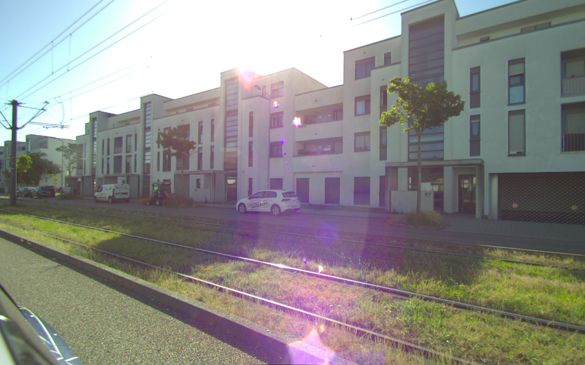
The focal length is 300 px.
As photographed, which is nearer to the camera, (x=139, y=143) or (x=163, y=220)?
(x=163, y=220)

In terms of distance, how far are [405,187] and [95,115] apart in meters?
49.0

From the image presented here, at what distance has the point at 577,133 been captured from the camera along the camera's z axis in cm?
1533

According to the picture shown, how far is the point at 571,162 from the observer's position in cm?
1538

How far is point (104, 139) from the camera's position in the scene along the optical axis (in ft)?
153

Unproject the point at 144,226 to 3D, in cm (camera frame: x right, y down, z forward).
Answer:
(-502, 152, 1067)

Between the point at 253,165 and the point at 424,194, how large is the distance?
1642 cm

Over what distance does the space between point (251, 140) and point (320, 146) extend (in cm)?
659

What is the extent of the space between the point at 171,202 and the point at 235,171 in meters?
9.81

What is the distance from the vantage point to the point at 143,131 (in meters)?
40.6

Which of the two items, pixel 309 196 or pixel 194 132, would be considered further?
pixel 194 132

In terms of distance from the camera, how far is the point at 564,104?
16154mm

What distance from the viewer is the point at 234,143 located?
32846 millimetres

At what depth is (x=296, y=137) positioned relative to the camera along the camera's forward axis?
92.4 feet

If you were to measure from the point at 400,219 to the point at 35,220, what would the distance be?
51.2 ft

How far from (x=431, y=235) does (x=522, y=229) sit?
14.9 ft

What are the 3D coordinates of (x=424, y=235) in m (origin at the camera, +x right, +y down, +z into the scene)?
(4.33, 1.65, 9.62)

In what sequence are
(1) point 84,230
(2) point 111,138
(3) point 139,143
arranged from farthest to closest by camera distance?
(2) point 111,138 > (3) point 139,143 > (1) point 84,230

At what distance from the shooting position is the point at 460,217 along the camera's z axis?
14.8m

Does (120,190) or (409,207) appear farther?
(120,190)

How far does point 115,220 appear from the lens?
12.4 m

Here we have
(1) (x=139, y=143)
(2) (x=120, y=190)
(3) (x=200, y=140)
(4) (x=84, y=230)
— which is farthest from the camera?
(1) (x=139, y=143)

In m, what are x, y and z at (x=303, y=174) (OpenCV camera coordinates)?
(1.45, -0.60, 27.57)
